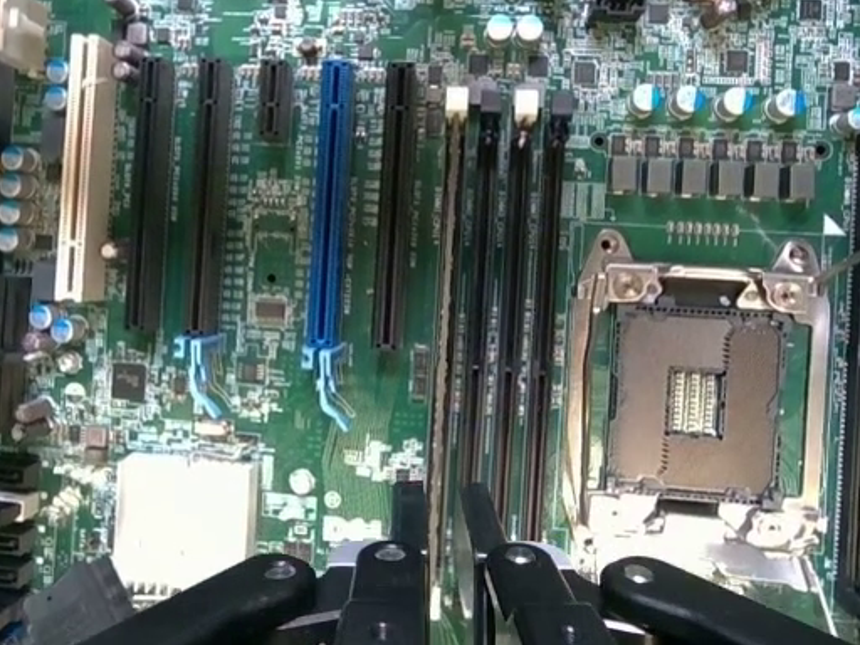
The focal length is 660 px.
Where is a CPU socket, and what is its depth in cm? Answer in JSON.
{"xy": [692, 397], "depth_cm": 20.3}
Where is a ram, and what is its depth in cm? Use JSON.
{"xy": [445, 330], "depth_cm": 20.9}
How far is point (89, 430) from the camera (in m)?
0.223
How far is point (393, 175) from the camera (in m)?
0.208
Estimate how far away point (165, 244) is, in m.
0.222
